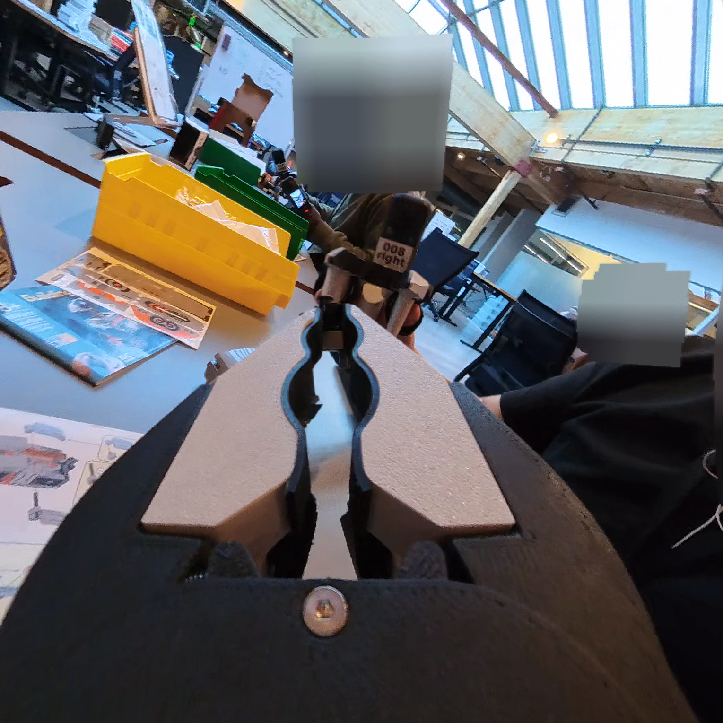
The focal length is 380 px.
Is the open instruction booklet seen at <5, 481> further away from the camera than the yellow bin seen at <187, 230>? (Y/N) N
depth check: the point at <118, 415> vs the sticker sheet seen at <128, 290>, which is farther The more distant is the sticker sheet seen at <128, 290>.
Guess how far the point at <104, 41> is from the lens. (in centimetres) Around 391.7 cm.
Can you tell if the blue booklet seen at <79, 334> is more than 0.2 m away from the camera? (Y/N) Y
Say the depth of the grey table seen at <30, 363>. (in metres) Depth: 0.277 m.
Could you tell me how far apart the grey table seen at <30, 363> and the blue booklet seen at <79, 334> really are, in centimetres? It's about 5.5 cm.
